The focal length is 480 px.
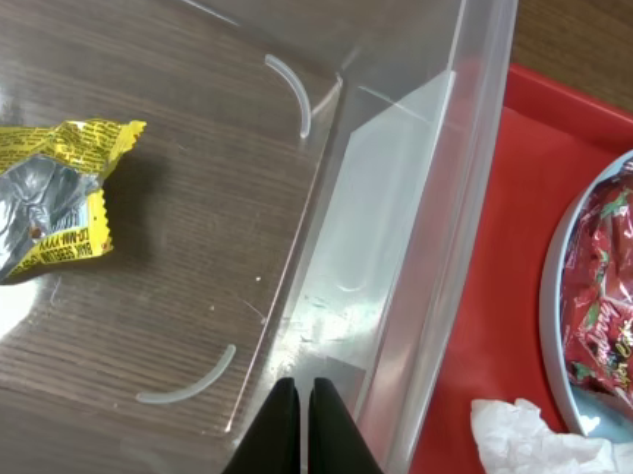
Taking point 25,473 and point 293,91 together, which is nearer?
point 25,473

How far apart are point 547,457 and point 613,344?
6.8 cm

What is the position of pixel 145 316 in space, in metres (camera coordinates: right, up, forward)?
(-0.062, -0.029, 0.172)

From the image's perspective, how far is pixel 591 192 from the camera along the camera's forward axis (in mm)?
208

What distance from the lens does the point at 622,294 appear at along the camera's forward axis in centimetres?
22.1

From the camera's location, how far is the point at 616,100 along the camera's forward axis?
26.2cm

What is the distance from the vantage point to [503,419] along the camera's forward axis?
0.607 feet

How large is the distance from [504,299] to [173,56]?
0.178m

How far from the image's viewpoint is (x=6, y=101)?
168 millimetres

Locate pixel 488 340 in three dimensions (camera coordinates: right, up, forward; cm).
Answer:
(7.6, -4.6, 21.2)

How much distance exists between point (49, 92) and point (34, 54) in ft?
0.052

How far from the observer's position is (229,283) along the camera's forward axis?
183 mm

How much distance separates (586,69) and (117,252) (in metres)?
0.256

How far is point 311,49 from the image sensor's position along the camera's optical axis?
0.684 feet

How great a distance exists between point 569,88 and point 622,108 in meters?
0.057

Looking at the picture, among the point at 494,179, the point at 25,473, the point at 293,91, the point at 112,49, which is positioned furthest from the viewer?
the point at 494,179

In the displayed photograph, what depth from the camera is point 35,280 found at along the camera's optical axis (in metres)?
0.163

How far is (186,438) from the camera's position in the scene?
0.559 feet

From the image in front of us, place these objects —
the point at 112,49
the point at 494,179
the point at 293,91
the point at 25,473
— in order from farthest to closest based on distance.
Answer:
the point at 494,179
the point at 293,91
the point at 112,49
the point at 25,473

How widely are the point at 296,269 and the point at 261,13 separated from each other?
0.112m

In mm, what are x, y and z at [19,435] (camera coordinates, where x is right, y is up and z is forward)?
(-98, -66, 155)

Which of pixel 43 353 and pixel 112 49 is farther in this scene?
pixel 112 49

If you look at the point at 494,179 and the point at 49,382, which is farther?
the point at 494,179
